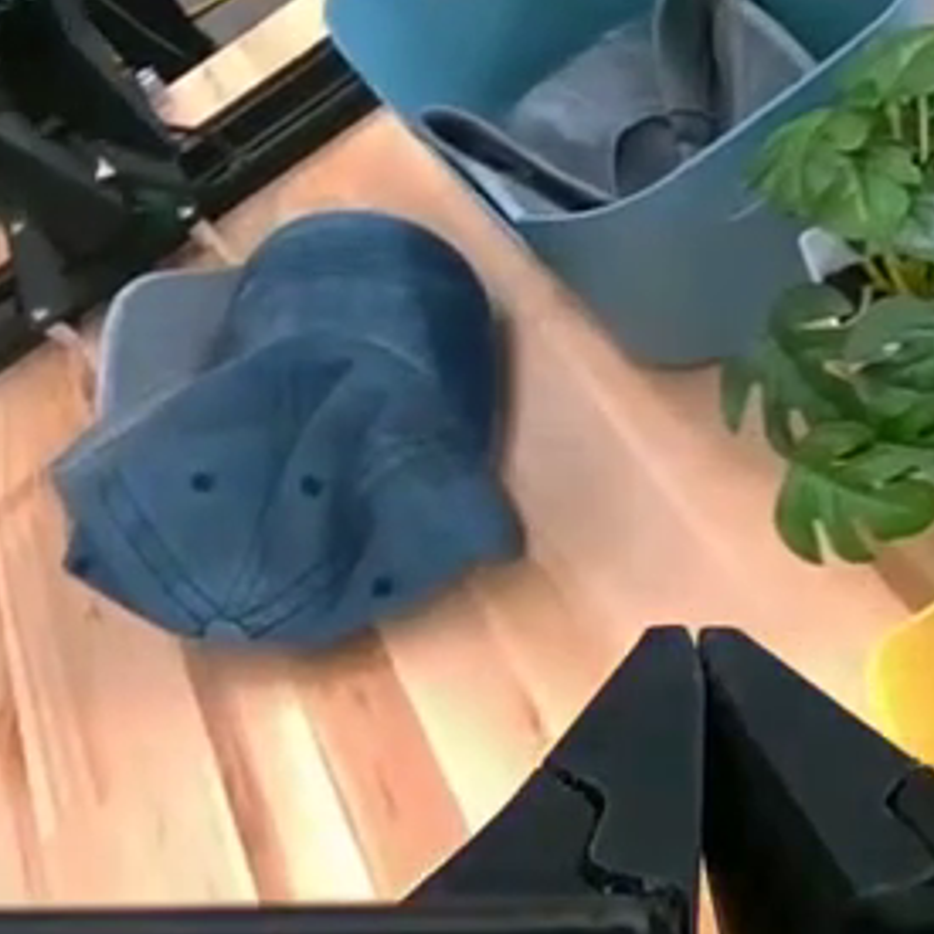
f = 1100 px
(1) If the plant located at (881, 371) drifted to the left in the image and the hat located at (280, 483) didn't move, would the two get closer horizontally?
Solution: yes
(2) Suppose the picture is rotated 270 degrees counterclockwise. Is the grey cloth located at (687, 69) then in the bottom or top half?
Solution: bottom
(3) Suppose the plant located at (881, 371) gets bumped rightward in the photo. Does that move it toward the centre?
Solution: no
